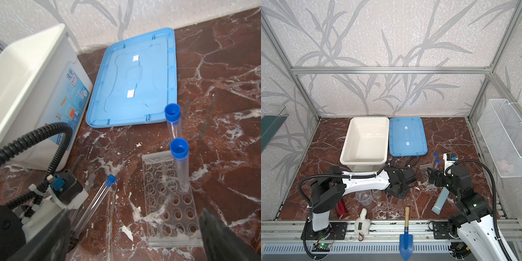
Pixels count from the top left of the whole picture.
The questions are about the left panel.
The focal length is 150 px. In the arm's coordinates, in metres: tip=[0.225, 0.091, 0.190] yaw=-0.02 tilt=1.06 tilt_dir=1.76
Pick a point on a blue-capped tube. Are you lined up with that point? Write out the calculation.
Blue-capped tube: at (98, 198)
Where the gripper would land if lowered vertically: (171, 222)
Offset right in the picture: about -0.144 m
Offset up in the picture: about 0.043 m
Picture right, in the arm's axes = (cos(yaw), sin(yaw)) = (cos(-0.02), sin(-0.02)) = (1.000, -0.020)
Picture up, in the arm's axes = (-sin(yaw), cos(yaw)) = (0.020, 1.000)
Move = offset right * picture right + offset up * picture up = -0.144 * (1.000, -0.020) + 0.043 * (0.020, 1.000) = (-0.143, 0.046) m
Target = tip + move = (0.225, 0.091) + (-0.143, 0.046) = (0.082, 0.137) m
Distance to move = sqrt((-0.143)^2 + 0.046^2) = 0.150 m
Lined up (within 0.02 m)? 0.150 >= 0.02, so no
